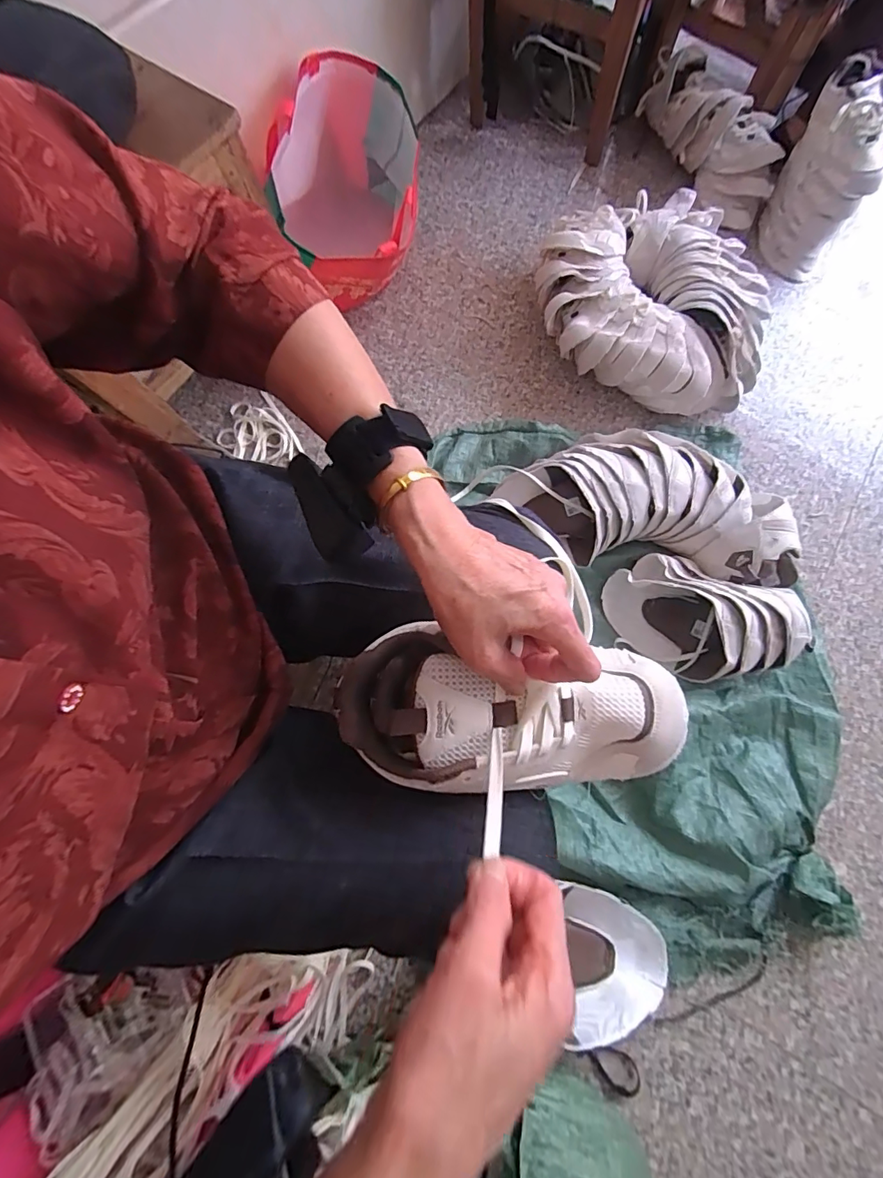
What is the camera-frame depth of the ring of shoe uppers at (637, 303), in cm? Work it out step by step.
Edges: (534, 291), (769, 291)
True size across the view: about 40.4 cm
Size in pixels = 769 - 534 = 235 px
Focal length: about 480 px
Depth = focal length * true size / size in pixels = 480 * 40.4 / 235 = 82.5 cm
